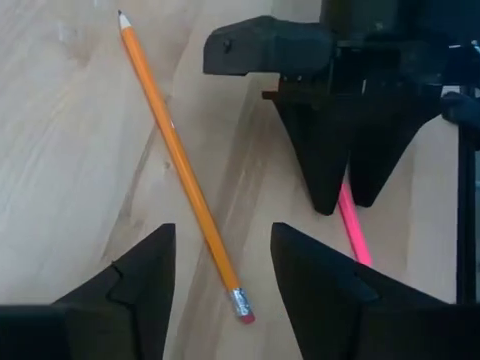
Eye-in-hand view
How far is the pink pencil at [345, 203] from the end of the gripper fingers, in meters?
~0.130 m.
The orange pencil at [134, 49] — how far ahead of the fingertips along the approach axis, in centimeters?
~10.6 cm.
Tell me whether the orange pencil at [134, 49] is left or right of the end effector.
Left.
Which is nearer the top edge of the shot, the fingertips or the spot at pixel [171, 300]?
The fingertips.
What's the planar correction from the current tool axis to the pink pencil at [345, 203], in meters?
Right 0.086 m, down 0.027 m.
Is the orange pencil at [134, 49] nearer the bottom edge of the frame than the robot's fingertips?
No.
